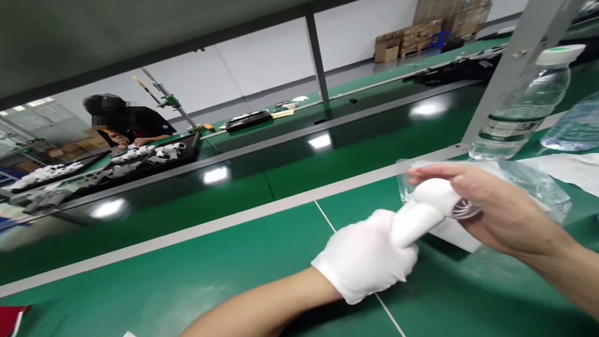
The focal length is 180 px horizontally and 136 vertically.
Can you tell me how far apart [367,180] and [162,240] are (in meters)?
0.476

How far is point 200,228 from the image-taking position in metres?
0.364

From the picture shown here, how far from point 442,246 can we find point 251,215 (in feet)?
1.078

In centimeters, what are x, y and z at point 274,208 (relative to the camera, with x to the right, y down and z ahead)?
(-5.7, 11.7, 38.9)

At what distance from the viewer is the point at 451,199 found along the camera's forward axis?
0.177 m

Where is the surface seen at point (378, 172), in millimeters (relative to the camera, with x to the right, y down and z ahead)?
(184, 15, 437)

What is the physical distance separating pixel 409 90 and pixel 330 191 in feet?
3.484

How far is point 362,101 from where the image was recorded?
103.4cm

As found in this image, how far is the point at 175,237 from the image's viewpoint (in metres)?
0.351

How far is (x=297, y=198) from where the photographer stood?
0.410 m

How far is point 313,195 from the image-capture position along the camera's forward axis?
0.412 m

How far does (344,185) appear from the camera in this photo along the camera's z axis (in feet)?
1.366

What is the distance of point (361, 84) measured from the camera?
137.1 centimetres

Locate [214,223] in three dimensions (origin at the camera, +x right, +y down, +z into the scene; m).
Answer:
(-0.185, 0.161, 0.370)

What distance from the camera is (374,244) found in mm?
181
